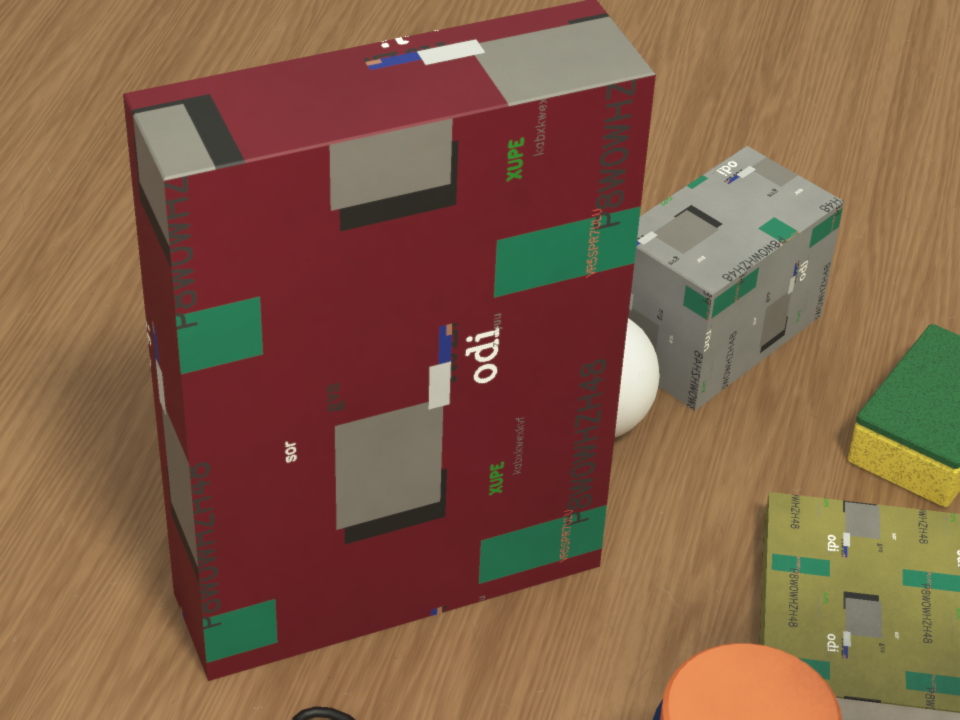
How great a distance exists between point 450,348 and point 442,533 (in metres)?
0.112

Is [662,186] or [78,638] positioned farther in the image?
[662,186]

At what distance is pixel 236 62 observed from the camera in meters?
1.266

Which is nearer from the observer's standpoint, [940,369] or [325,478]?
[325,478]

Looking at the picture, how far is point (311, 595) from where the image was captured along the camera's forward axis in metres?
0.906

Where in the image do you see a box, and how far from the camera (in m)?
(731,271), 1.013 m

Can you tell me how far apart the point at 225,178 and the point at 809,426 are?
42.1 centimetres

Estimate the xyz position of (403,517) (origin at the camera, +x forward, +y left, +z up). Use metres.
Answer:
(0.896, 0.033, -0.069)

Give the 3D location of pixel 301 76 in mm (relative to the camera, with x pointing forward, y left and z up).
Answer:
(771, 67, 106)

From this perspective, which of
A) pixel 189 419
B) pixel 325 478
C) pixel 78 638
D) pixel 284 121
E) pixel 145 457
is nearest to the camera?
pixel 284 121

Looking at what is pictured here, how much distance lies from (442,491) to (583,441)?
0.221 ft

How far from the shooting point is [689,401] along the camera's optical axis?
105.4 centimetres

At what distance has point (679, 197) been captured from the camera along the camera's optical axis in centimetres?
105.5

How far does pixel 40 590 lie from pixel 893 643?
39.1 cm

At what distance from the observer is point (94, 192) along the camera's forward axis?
116.9 centimetres

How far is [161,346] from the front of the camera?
816 millimetres

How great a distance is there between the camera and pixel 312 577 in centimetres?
89.8

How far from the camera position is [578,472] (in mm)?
922
